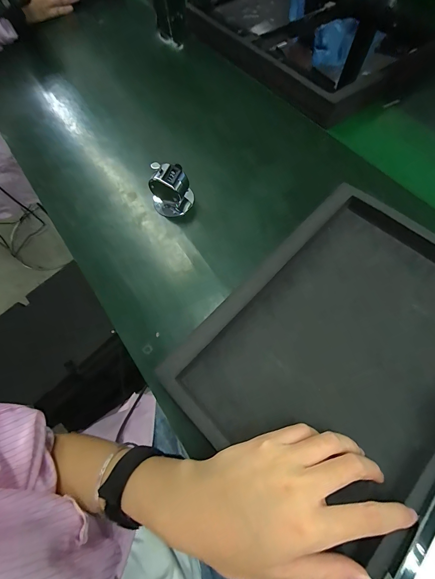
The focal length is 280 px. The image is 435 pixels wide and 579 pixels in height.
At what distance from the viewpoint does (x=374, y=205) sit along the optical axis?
0.310 metres

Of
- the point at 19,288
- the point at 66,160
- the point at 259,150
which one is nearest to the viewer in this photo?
the point at 259,150

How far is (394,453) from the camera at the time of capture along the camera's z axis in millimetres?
239

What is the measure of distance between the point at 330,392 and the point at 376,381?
4.6cm

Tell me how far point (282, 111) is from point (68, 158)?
341 mm

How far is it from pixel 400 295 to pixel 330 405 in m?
0.138

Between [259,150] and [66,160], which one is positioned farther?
[66,160]

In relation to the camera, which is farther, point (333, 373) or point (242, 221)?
point (242, 221)

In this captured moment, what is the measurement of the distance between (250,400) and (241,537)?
3.82 inches

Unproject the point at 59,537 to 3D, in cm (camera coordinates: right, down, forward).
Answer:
(-12.2, 19.1, 23.9)

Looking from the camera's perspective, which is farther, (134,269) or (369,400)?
(134,269)

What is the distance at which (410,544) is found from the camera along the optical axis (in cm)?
19.9

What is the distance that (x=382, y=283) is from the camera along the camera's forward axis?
29.5 cm

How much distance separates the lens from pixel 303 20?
509 mm

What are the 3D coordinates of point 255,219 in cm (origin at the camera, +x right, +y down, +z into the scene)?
(5.0, -9.1, 35.4)

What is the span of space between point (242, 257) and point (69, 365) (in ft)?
1.927

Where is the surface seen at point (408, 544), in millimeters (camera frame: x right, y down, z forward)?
(130, 172, 199)

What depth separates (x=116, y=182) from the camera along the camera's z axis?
39.8cm

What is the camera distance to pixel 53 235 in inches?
49.11

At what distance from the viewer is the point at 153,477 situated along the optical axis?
239 millimetres

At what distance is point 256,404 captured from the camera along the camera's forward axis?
26.8cm

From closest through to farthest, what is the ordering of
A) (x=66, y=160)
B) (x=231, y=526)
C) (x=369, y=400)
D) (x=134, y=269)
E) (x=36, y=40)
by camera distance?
(x=231, y=526), (x=369, y=400), (x=134, y=269), (x=66, y=160), (x=36, y=40)

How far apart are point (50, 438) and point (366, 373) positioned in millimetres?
333
